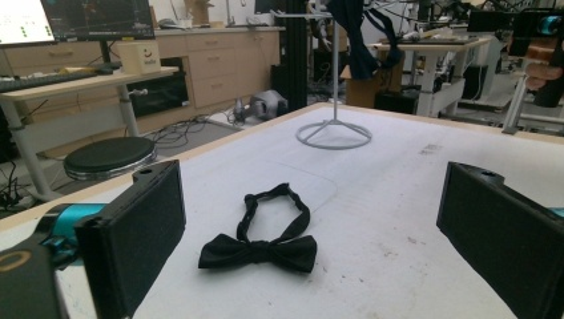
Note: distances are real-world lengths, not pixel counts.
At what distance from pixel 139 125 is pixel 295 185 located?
259.1 centimetres

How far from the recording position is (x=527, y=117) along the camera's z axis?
2434mm

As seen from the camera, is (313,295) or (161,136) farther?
(161,136)

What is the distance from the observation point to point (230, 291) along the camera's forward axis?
8.88 inches

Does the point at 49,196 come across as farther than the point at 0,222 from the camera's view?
Yes

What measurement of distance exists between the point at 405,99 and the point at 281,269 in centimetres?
208.0

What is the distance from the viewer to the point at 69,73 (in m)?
1.398

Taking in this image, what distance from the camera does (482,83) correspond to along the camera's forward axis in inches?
115.79

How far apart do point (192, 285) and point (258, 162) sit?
23.1 cm

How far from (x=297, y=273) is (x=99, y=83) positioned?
1.404m

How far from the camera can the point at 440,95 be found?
2120 mm

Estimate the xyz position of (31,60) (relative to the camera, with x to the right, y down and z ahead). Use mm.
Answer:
(-1687, -665, 1926)

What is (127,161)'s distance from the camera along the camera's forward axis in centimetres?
104.1

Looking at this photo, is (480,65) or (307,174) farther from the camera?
(480,65)

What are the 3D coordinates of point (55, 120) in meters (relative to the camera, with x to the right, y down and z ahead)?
(-1.243, -0.214, 1.566)

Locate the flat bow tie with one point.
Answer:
(264, 239)

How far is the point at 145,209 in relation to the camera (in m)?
0.066

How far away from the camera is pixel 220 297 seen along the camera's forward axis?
0.728 feet
